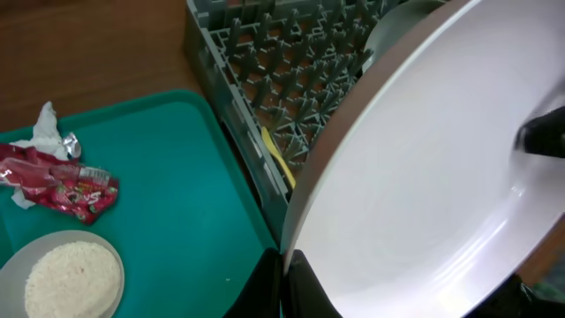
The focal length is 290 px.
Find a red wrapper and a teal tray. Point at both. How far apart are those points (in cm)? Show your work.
Red wrapper: pixel (73, 188), depth ≈ 32.9 cm
Teal tray: pixel (183, 226), depth ≈ 39.9 cm
Offset in the image plane ≈ 11.9 cm
Depth offset = 39.9 - 32.9 = 7.0 cm
Total distance = √(offset in the image plane² + depth offset²) = √(11.9² + 7.0²) = 13.8 cm
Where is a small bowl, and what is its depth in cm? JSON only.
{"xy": [16, 269], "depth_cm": 30.8}
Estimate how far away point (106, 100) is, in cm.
42.8
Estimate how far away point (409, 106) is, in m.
0.099
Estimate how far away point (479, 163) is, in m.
0.146
